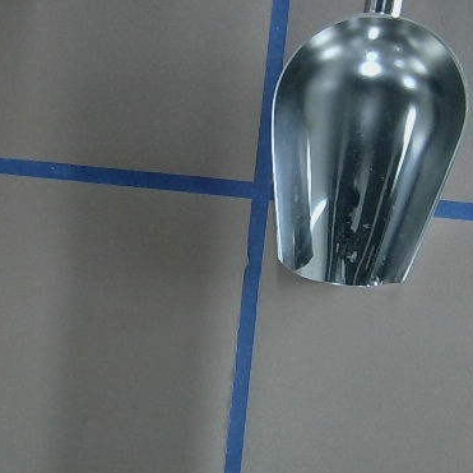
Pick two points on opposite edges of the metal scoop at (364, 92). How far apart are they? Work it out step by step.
True size: about 9.6 cm
Endpoints: (274, 92), (465, 92)
Size in the image = 465 - 274 = 191 px
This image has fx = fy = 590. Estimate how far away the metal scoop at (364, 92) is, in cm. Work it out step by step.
Distance = focal length * true size / size in the image = 590 * 9.6 / 191 = 29.7 cm
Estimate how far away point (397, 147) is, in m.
0.307
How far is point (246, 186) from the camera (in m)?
0.349
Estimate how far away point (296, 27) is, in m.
0.342
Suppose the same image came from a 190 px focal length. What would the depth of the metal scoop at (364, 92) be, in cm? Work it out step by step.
Distance = focal length * true size / size in the image = 190 * 9.6 / 191 = 9.5 cm
